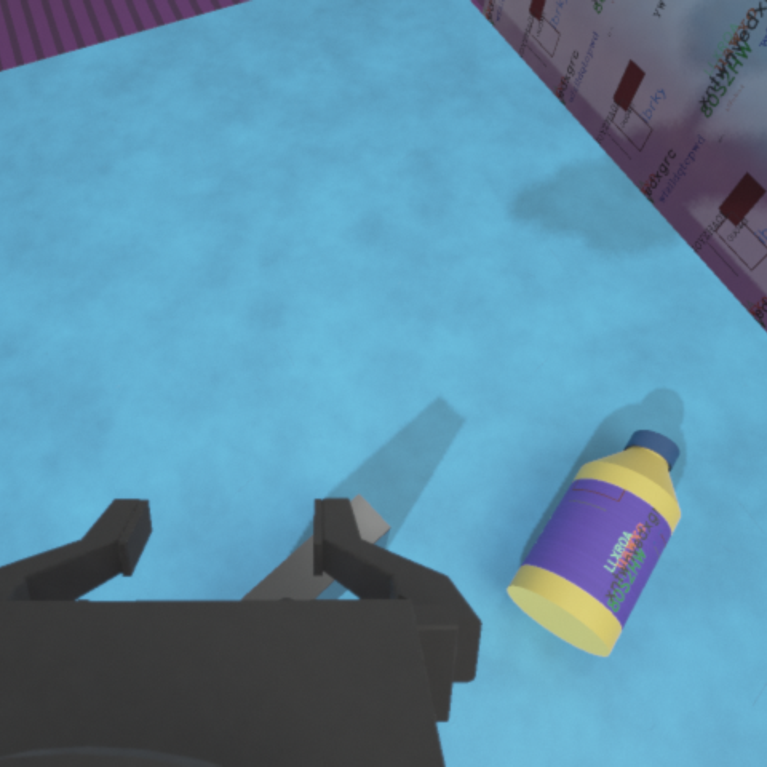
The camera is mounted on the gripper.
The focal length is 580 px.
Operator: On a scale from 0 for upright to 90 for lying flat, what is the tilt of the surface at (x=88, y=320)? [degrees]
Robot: Approximately 90 deg.
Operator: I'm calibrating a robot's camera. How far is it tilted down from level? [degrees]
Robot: Approximately 63 deg.
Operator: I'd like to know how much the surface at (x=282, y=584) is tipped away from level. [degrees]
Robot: Approximately 0 deg.
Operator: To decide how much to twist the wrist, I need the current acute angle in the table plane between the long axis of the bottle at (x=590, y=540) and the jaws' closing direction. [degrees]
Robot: Approximately 52 deg.
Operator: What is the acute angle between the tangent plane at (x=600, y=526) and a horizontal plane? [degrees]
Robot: Approximately 19 deg.
